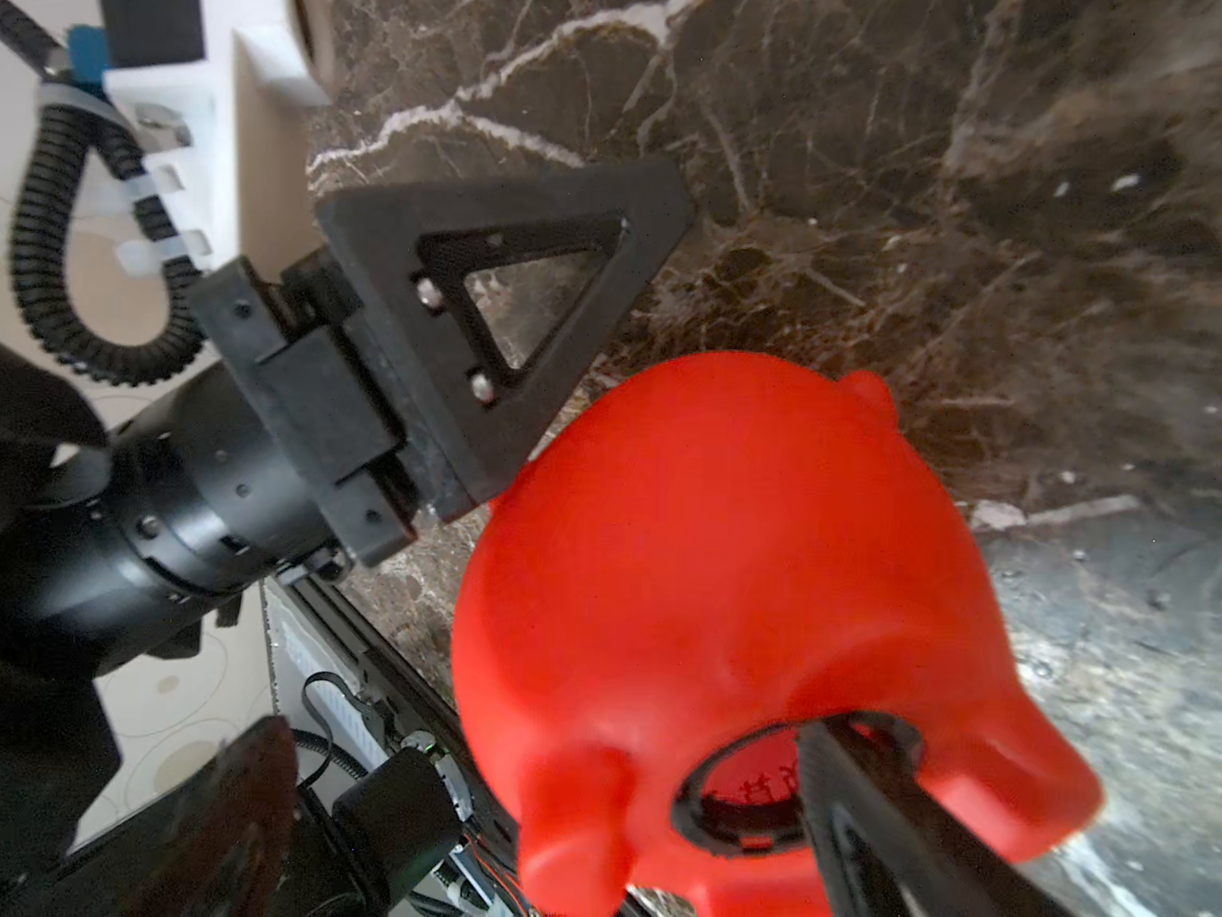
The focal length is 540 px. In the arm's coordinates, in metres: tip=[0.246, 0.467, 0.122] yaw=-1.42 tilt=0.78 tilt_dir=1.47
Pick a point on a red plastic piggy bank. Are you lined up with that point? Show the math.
Red plastic piggy bank: pixel (720, 556)
Going straight down, the gripper lands at: (549, 741)
Error right in the picture ≈ 0.017 m
Error up in the picture ≈ 0.032 m
Picture right, in the arm's axes = (cos(yaw), sin(yaw)) = (cos(-1.42), sin(-1.42)) = (0.150, -0.989)
Picture up, in the arm's axes = (-sin(yaw), cos(yaw)) = (0.989, 0.150)
Move = error right · picture right + error up · picture up = 0.017 · (0.150, -0.989) + 0.032 · (0.989, 0.150) = (0.034, -0.012) m
New position = tip + move = (0.246, 0.467) + (0.034, -0.012) = (0.280, 0.455) m
Distance to move = √(0.034² + (-0.012)²) = 0.036 m
Lined up (within 0.02 m)? 0.036 ≥ 0.02, so no
